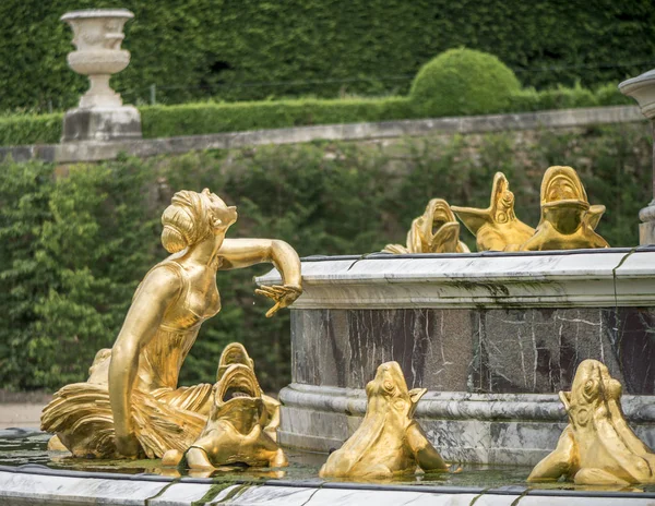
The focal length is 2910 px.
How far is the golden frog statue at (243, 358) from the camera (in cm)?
1154.8
